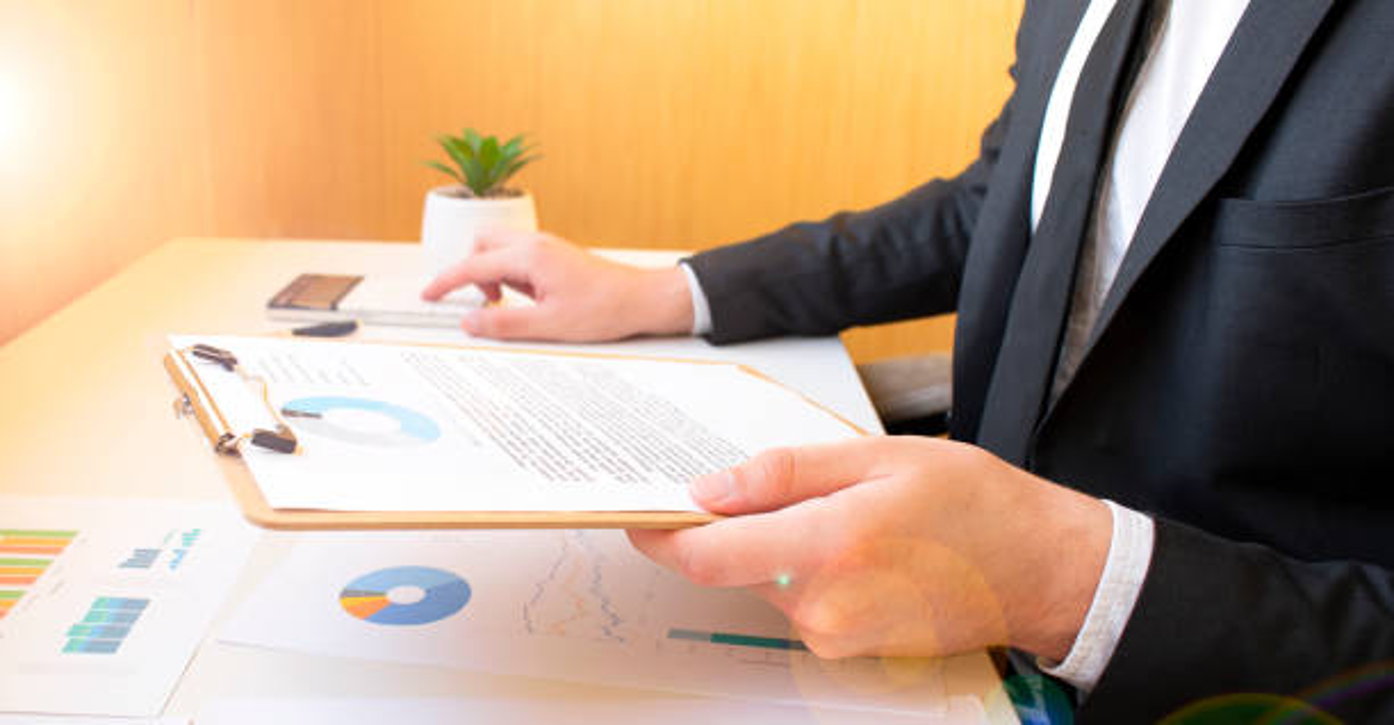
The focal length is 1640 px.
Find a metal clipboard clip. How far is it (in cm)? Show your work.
Position in the image: (215, 413)
Edge pixels: (167, 356), (297, 452)
Size in pixels = sqrt((297 - 167)^2 + (452 - 356)^2) = 162 px
Actual size ≈ 6.1 cm
Depth = focal length * actual size / size in pixels = 1640 * 6.1 / 162 = 61.8 cm
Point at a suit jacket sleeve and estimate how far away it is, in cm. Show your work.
Position in the image: (853, 261)
Edge pixels: (711, 318), (980, 206)
Size in pixels = sqrt((980 - 711)^2 + (318 - 206)^2) = 291 px
Actual size ≈ 18.5 cm
Depth = focal length * actual size / size in pixels = 1640 * 18.5 / 291 = 104.3 cm
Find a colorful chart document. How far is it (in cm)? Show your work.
Position in the image: (556, 621)
Edge pixels: (269, 580), (994, 682)
Size in pixels = sqrt((994 - 269)^2 + (682 - 580)^2) = 732 px
Actual size ≈ 29.1 cm
Depth = focal length * actual size / size in pixels = 1640 * 29.1 / 732 = 65.2 cm
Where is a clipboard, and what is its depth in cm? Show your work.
Position in the image: (415, 518)
Edge pixels: (176, 409), (859, 429)
Size in pixels = sqrt((859 - 176)^2 + (429 - 409)^2) = 683 px
Actual size ≈ 24.7 cm
Depth = focal length * actual size / size in pixels = 1640 * 24.7 / 683 = 59.3 cm
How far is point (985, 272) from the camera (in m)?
0.953
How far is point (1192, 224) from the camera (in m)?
0.765
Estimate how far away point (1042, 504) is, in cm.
64.3
